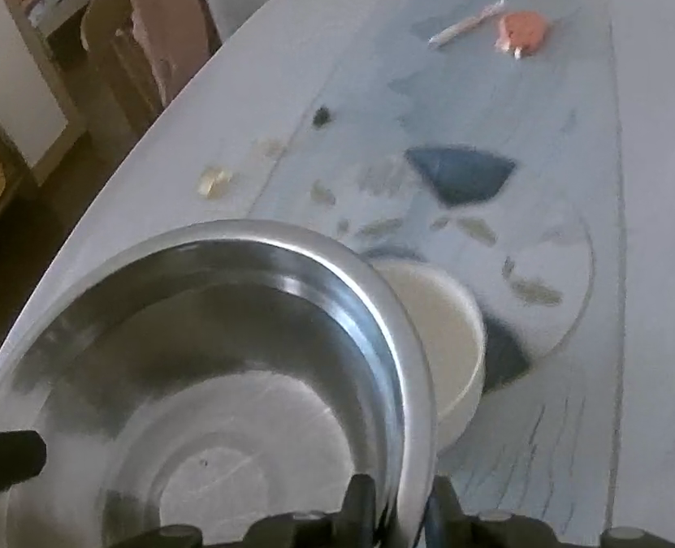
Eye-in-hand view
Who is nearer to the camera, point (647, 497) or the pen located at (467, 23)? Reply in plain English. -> Point (647, 497) is closest.
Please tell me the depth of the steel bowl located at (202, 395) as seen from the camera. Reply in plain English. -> That's 20.9cm.
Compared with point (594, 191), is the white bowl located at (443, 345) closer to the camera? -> yes
